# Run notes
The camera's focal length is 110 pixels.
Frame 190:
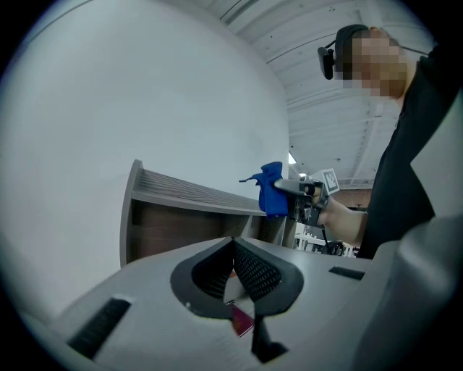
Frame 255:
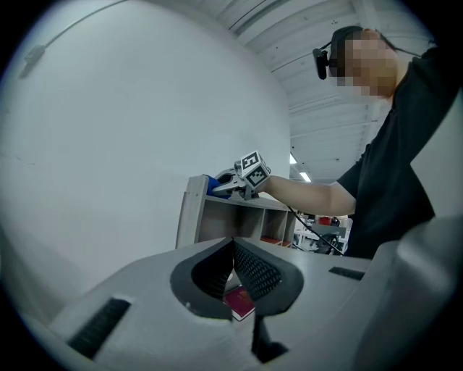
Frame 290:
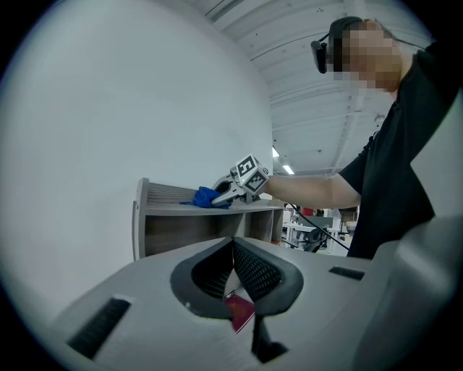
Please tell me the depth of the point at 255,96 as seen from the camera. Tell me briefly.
0.850 meters or so.
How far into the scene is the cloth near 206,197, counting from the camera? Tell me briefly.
0.323 meters.
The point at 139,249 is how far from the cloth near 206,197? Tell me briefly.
Just about 0.214 meters.
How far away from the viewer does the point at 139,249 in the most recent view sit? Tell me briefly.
I'd estimate 0.140 meters.
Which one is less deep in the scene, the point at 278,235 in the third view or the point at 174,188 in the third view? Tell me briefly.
the point at 174,188 in the third view
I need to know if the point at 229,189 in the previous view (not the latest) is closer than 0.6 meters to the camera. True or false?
true
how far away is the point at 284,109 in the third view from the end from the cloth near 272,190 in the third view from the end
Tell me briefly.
The distance is about 1.247 meters.
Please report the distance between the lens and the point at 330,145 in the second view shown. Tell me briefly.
The camera is 2.118 meters from the point at 330,145 in the second view shown.
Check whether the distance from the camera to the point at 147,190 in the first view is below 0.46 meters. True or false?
true
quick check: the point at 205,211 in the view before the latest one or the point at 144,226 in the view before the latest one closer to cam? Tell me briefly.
That would be the point at 144,226 in the view before the latest one.
